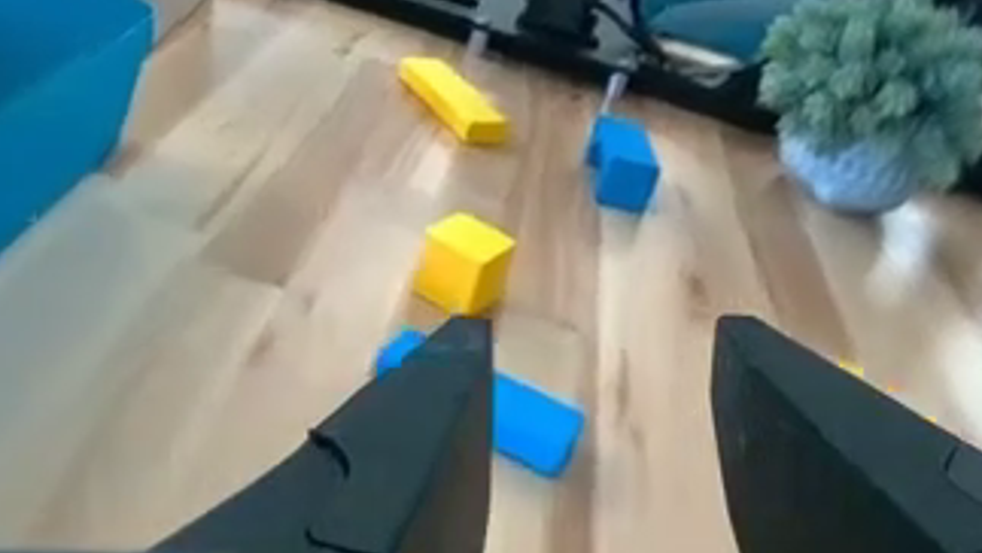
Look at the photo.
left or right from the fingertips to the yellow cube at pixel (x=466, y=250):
left
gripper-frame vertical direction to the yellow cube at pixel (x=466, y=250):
down
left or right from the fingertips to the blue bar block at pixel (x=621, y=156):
right
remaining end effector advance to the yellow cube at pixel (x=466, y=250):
281 mm
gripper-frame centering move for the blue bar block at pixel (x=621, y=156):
39 mm to the right, 110 mm down
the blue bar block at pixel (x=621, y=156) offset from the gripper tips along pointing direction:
423 mm
